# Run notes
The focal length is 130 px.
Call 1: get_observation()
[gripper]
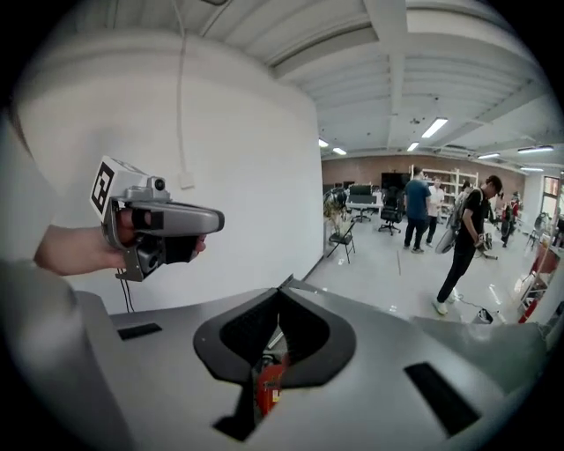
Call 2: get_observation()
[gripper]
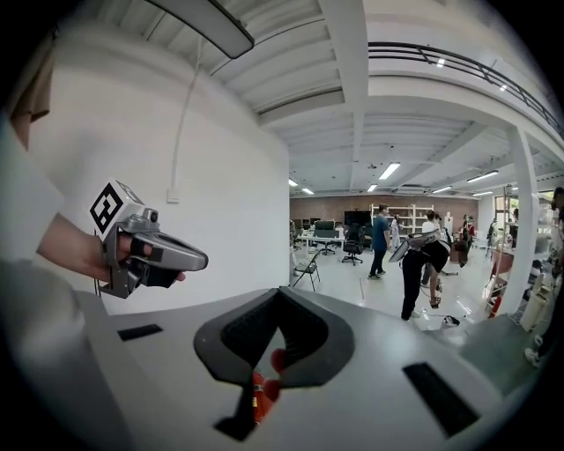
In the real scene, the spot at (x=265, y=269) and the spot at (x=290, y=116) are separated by 6.7 ft, point to point.
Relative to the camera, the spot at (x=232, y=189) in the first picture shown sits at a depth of 3.1 ft.
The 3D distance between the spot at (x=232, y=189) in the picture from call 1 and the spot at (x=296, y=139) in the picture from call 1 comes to 3.6 ft.
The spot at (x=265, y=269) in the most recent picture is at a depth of 6.0 ft.
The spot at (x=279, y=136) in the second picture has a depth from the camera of 7.0 ft.
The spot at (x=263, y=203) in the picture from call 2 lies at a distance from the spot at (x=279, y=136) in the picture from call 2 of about 4.4 ft.
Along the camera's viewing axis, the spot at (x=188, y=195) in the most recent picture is 2.9 ft out.
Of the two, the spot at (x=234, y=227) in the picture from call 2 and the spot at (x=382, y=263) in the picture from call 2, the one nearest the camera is the spot at (x=234, y=227) in the picture from call 2.
